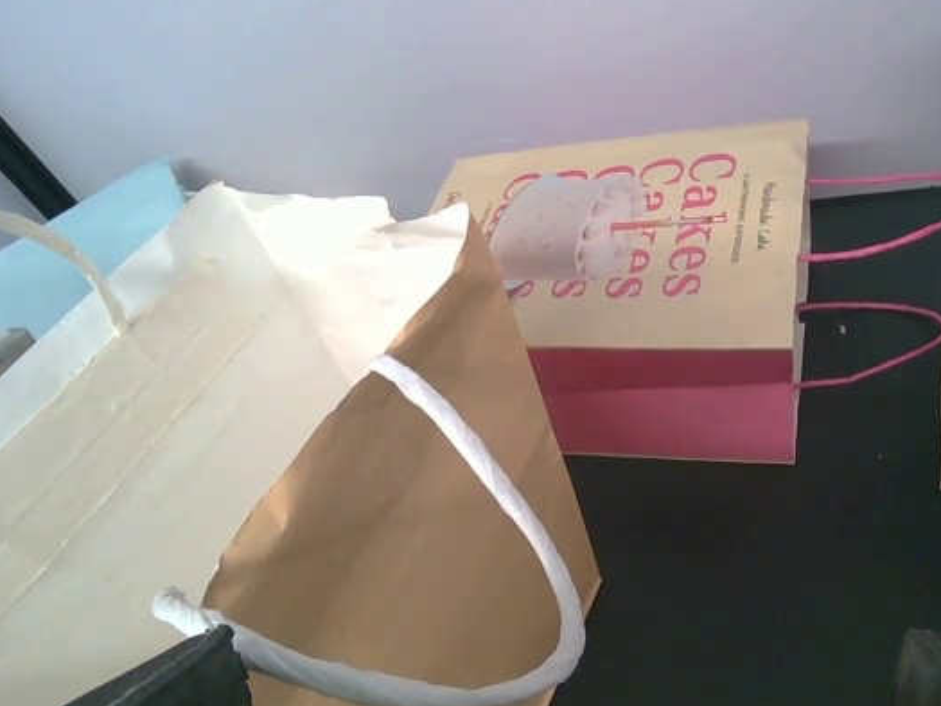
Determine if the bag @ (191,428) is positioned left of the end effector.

Yes

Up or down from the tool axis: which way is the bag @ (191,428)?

Down

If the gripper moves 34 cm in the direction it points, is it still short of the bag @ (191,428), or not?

No

